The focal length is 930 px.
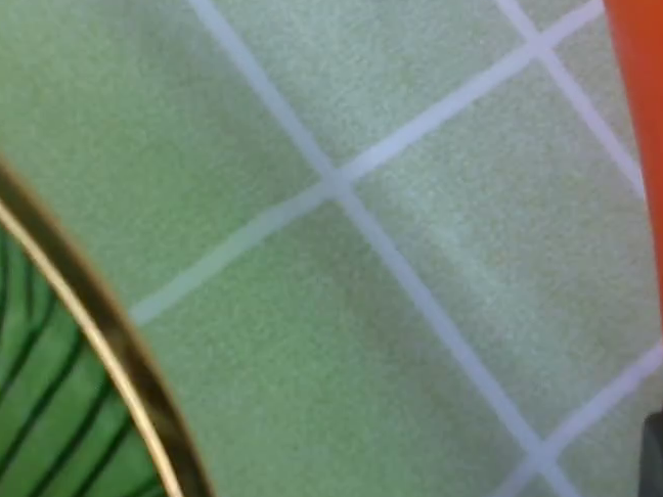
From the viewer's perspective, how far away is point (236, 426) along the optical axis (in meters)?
0.124

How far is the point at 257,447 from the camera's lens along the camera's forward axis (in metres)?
0.124

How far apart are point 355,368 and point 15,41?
0.063m

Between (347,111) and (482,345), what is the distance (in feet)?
0.127

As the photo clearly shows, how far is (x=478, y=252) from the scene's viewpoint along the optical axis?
133mm

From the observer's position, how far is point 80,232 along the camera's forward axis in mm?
126

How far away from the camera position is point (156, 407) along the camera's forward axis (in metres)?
0.086

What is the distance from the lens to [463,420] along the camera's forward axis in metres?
0.128

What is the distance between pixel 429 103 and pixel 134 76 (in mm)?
42

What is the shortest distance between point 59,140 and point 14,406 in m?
0.040

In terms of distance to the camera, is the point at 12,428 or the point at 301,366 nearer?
the point at 12,428

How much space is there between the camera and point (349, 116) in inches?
5.30

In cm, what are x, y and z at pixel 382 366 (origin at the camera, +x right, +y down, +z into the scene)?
(0.7, 1.6, 12.8)

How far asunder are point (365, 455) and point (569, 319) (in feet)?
0.117

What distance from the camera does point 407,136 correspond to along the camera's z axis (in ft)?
0.444

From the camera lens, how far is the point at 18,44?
5.11 inches

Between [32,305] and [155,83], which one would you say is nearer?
[32,305]

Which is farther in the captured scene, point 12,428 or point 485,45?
point 485,45

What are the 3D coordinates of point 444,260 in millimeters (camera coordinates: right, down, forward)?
(16, 2, 132)

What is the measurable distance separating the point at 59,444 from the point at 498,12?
0.089m

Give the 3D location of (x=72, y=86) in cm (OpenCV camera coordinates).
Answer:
(-3.4, -2.2, 13.0)
